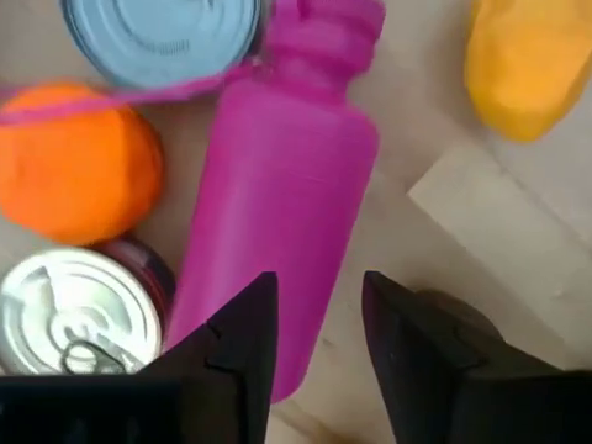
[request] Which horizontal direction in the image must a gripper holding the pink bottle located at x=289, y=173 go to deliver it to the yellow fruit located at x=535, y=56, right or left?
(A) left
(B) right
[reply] (B)
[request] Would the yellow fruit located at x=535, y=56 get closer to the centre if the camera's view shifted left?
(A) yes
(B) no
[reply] (B)
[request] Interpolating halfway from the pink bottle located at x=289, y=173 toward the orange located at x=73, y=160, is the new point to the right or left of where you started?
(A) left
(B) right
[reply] (A)
